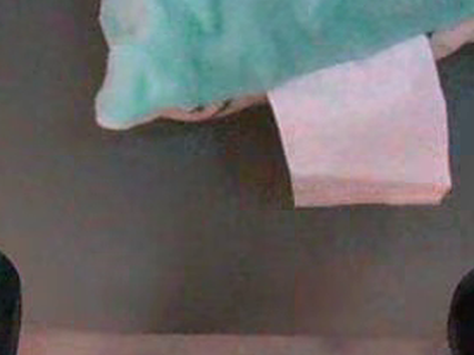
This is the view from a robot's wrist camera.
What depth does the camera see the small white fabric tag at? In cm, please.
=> The small white fabric tag lies at roughly 17.9 centimeters from the camera.
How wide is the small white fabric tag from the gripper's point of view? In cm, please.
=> For the small white fabric tag, the width is 4.2 centimeters.
